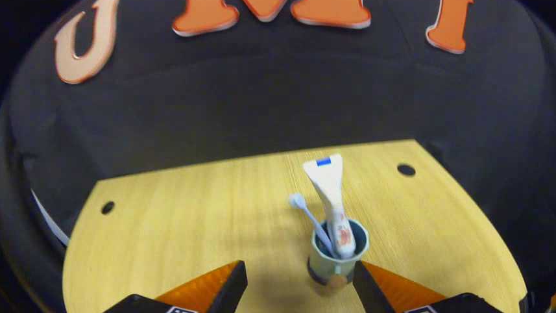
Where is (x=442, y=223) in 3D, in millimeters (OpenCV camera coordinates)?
(396, 175, 358)

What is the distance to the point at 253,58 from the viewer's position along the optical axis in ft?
1.25

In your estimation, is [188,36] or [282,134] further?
[282,134]

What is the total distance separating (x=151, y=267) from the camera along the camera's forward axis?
31.7 cm

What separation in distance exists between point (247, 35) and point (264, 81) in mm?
123

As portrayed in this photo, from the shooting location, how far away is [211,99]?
17.11 inches

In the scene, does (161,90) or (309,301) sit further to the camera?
(161,90)

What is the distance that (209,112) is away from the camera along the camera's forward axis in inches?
18.04

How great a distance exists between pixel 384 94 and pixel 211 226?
1.738 ft

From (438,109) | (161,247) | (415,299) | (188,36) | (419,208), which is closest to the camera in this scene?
(415,299)

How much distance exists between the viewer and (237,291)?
4.30 inches

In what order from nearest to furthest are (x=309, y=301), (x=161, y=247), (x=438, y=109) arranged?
(x=309, y=301) → (x=161, y=247) → (x=438, y=109)

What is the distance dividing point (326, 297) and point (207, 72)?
20.80 inches

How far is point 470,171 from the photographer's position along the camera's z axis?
2.163 ft

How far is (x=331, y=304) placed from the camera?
243 mm

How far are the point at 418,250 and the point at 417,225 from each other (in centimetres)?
7.5

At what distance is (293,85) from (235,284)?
1.389 ft

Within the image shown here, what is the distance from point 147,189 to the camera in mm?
509

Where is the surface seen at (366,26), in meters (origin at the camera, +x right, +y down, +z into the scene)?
(0.169, -0.314, 0.322)

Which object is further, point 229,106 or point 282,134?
point 282,134

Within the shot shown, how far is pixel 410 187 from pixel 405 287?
476 mm

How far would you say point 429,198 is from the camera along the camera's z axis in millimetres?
424

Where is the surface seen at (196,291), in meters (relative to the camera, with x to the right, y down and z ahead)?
(-0.048, 0.083, 0.086)
